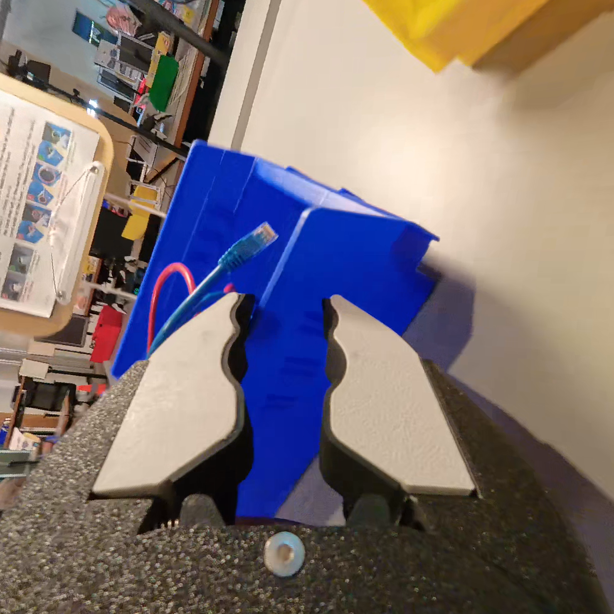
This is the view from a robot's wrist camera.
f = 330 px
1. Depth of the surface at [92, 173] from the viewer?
47.3cm
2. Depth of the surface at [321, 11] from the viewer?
38.6cm
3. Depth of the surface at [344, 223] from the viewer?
13.7cm
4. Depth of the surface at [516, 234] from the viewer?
16.4cm
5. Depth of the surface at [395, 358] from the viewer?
9.5cm
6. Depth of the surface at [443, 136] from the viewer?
21.3cm
